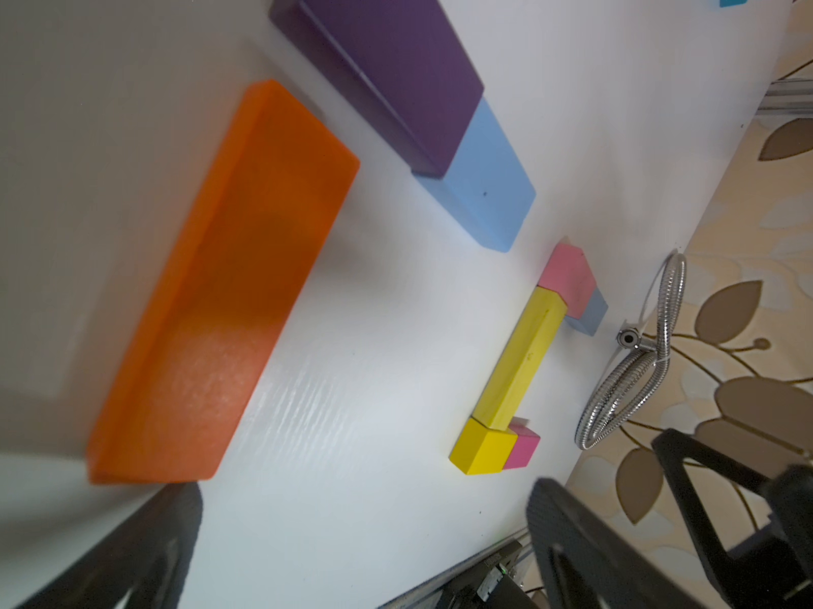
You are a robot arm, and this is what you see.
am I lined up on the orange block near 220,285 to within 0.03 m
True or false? false
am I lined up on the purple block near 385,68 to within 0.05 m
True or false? false
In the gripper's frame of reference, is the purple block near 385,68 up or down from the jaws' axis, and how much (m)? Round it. up by 0.10
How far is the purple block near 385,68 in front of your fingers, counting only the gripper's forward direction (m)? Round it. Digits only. 0.03
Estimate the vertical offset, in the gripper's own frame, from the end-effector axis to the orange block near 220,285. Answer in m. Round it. up by 0.06
